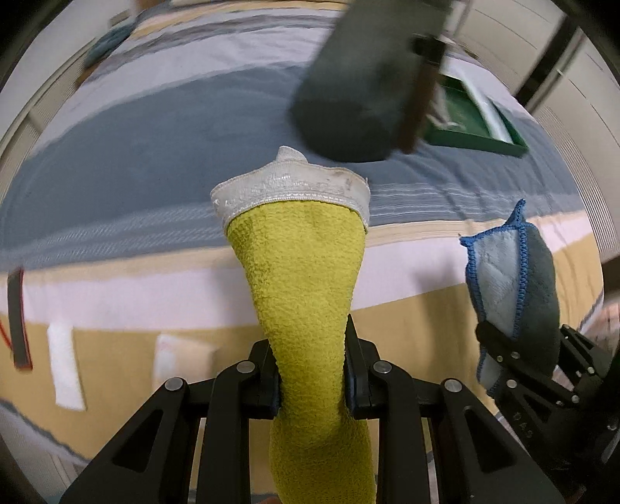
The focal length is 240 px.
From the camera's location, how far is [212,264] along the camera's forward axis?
21.1cm

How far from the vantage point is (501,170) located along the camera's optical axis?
11.71 inches

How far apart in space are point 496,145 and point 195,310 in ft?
1.658

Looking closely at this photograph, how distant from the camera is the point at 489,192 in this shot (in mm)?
272

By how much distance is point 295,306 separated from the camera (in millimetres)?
85

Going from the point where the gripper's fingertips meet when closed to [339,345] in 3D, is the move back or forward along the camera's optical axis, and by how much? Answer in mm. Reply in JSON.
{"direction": "back", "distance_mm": 43}

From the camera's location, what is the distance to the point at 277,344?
3.28 inches

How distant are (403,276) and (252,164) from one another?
0.204 metres

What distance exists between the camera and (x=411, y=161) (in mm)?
262

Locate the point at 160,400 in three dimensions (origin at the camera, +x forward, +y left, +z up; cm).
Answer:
(5.7, 5.1, -4.3)

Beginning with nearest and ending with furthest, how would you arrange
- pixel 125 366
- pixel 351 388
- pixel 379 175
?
pixel 351 388
pixel 125 366
pixel 379 175

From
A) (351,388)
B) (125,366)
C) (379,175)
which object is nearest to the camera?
(351,388)

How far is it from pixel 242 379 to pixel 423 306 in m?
0.173

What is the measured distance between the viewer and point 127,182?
0.226 meters

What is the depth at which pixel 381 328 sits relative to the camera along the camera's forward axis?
18.6 cm

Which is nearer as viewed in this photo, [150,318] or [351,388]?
[351,388]

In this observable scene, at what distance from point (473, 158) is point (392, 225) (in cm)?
22.9

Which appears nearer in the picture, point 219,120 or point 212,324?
point 212,324

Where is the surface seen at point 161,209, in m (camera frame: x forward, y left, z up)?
(0.220, 0.172, 0.065)

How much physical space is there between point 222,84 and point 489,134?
0.522 m

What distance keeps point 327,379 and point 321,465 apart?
42 mm

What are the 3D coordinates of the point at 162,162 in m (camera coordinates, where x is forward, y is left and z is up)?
(0.242, 0.198, 0.136)

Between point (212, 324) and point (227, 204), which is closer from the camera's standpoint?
point (227, 204)

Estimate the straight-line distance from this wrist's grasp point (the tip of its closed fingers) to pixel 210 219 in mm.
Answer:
167

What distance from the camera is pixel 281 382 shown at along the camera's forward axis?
82mm

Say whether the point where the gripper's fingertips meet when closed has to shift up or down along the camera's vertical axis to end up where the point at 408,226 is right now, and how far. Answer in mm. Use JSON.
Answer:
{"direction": "up", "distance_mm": 75}

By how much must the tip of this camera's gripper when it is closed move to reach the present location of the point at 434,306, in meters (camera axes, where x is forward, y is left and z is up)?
(0.069, -0.108, 0.000)
